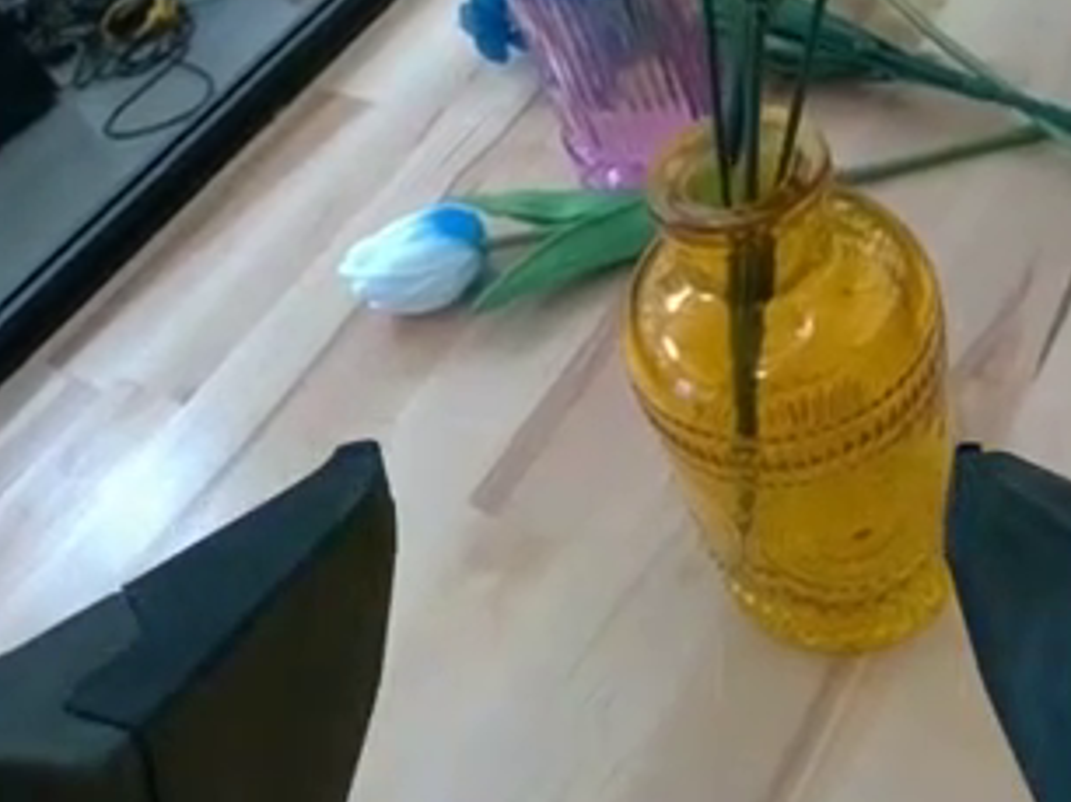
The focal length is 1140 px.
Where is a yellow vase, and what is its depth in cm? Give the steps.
Pixel: (792, 415)
Opposite edges: (635, 390), (943, 390)
Span in the image = 943 - 635 = 308 px
Real span ≈ 6.0 cm
Depth = focal length · real span / span in the image = 1140 · 6.0 / 308 = 22.2 cm
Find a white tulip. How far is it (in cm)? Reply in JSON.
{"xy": [414, 260], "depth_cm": 37.7}
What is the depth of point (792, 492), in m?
0.220
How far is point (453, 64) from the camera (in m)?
0.508
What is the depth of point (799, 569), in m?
0.240
